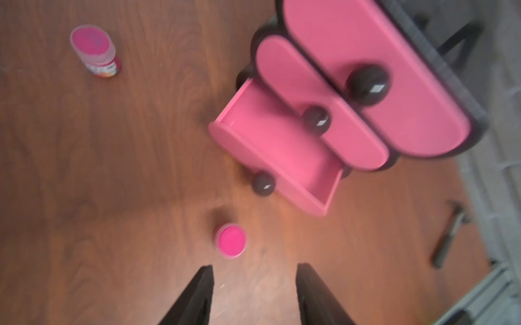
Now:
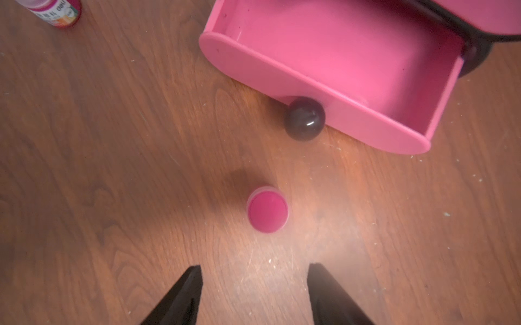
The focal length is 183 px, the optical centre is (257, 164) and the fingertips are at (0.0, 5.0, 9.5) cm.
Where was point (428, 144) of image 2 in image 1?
[323, 211]
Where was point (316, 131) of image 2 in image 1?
[270, 192]
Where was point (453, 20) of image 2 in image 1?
[336, 154]
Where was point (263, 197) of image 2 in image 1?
[231, 229]
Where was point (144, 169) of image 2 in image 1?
[134, 194]
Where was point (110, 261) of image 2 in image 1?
[69, 276]
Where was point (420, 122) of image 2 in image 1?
[323, 198]
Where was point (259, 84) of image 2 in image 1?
[240, 157]
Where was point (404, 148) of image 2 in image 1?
[315, 212]
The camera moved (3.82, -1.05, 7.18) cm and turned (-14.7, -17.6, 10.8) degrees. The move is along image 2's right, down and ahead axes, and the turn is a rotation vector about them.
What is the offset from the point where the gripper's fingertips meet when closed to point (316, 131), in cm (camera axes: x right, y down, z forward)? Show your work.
Same point in image 1: (270, 192)
Lens distortion: small, but non-square pixels can throw off triangulation
Depth by eye ≈ 13.8 cm
Right of the camera = (x - centre x) * depth / focal length = (316 - 257) * 13.8 / 183 = 4.4 cm
Down from the camera = (y - centre y) * depth / focal length = (131 - 164) * 13.8 / 183 = -2.5 cm
From the fingertips = (right, down, depth) - fingertips = (4.4, -2.5, 13.8) - (0.0, 5.0, 9.5) = (4.4, -7.5, 4.3) cm
Would closing now pinch that exact spot? no
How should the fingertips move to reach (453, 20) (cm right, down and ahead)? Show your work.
Same point in image 1: (336, 154)
Lens distortion: small, but non-square pixels can throw off triangulation
Depth by eye ≈ 13.0 cm
Right of the camera ≈ 14.0 cm
Down from the camera ≈ -9.7 cm
From the fingertips = (right, down, depth) - fingertips = (14.0, -9.7, 13.0) - (0.0, 5.0, 9.5) = (14.0, -14.7, 3.5) cm
Would closing now pinch that exact spot? no
